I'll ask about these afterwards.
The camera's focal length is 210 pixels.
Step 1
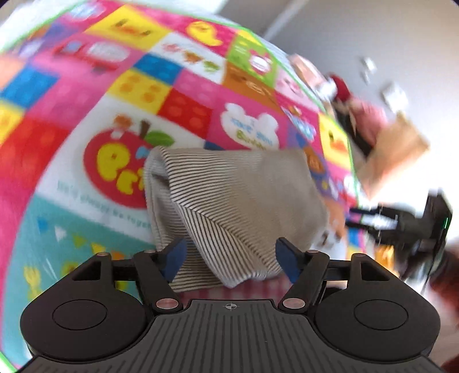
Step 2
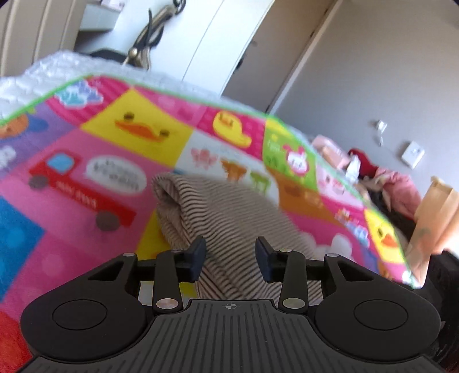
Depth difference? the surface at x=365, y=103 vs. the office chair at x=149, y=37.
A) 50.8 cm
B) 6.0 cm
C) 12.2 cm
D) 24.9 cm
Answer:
A
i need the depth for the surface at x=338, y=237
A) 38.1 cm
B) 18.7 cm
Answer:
A
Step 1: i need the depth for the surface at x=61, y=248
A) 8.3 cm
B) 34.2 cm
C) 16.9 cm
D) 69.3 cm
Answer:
C
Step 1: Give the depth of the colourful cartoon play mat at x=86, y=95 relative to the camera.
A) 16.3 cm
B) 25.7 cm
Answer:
B
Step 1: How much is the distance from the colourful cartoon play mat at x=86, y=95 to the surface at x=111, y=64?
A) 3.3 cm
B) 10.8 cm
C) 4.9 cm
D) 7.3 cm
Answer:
B
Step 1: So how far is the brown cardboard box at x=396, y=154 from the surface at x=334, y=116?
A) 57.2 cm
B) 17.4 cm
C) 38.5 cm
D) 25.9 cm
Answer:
C
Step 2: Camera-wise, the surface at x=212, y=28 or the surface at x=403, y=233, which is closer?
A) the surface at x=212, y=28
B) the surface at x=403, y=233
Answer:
B
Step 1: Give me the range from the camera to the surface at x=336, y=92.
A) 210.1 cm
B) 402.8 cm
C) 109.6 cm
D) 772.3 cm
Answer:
C
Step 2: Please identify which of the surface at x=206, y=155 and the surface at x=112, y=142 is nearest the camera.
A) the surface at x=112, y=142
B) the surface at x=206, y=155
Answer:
A
